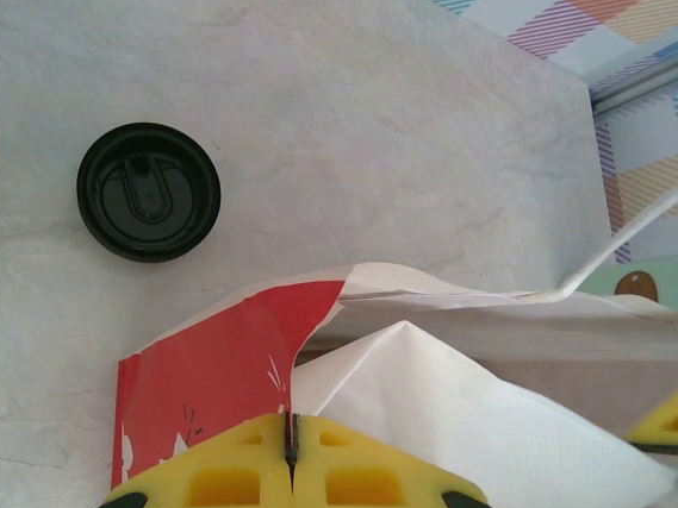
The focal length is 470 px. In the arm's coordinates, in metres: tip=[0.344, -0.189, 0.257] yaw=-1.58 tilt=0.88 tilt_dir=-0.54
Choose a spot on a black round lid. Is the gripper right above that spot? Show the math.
Black round lid: at (147, 180)
Where the gripper would land: (92, 412)
Offset right in the picture ≈ 0.016 m
Offset up in the picture ≈ 0.150 m
Picture right, in the arm's axes = (cos(yaw), sin(yaw)) = (cos(-1.58), sin(-1.58)) = (-0.009, -1.000)
Picture up, in the arm's axes = (-sin(yaw), cos(yaw)) = (1.000, -0.009)
Move = offset right × picture right + offset up × picture up = 0.016 × (-0.009, -1.000) + 0.150 × (1.000, -0.009) = (0.150, -0.017) m
New position = tip + move = (0.344, -0.189) + (0.150, -0.017) = (0.494, -0.206) m
Distance to move = √(0.150² + (-0.017)²) = 0.151 m
Lined up (within 0.02 m)? 0.151 ≥ 0.02, so no
